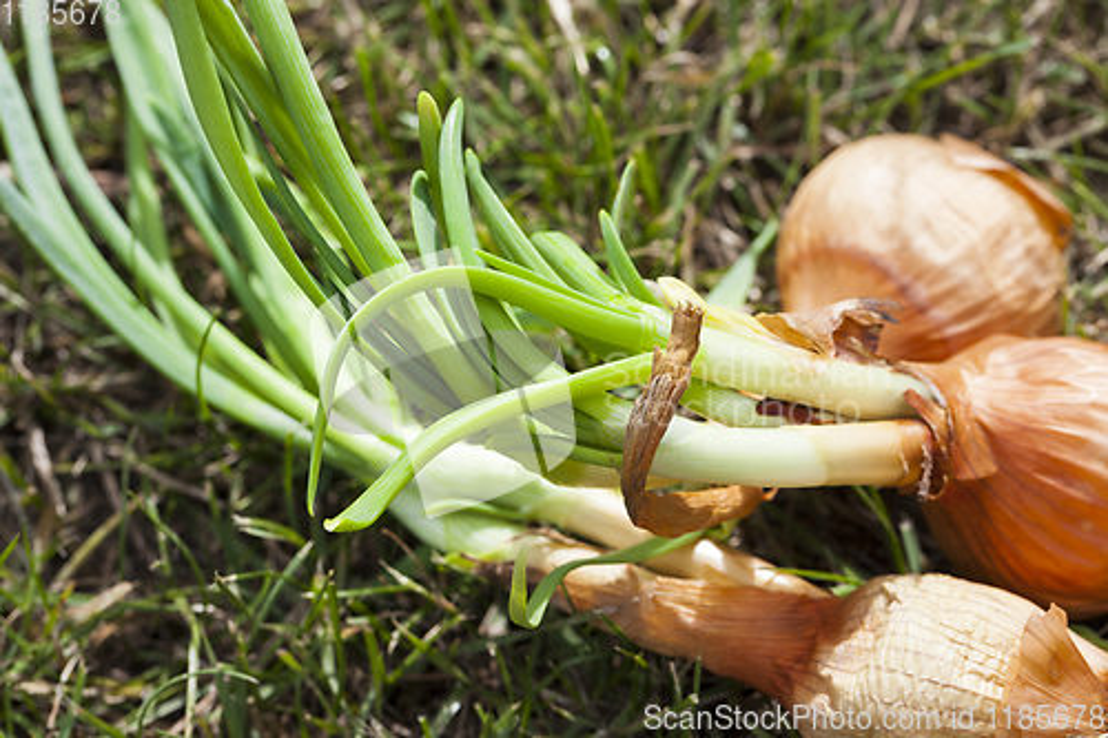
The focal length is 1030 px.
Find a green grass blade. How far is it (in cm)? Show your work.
Position in the image: (743, 271)
Endpoints: (721, 306), (776, 220)
Size in pixels = √((776 - 721)² + (306 - 220)²) = 102 px
Actual size ≈ 2.7 cm
Depth = focal length · actual size / size in pixels = 1030 · 2.7 / 102 = 27.3 cm
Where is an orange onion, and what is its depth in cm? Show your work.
Position in the image: (927, 242)
Endpoints: (785, 218), (1064, 267)
Size in pixels = √((1064 - 785)² + (267 - 218)²) = 283 px
Actual size ≈ 6.9 cm
Depth = focal length · actual size / size in pixels = 1030 · 6.9 / 283 = 25.1 cm
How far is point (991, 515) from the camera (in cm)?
22.6
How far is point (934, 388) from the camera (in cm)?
22.6
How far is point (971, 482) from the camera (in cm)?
22.5
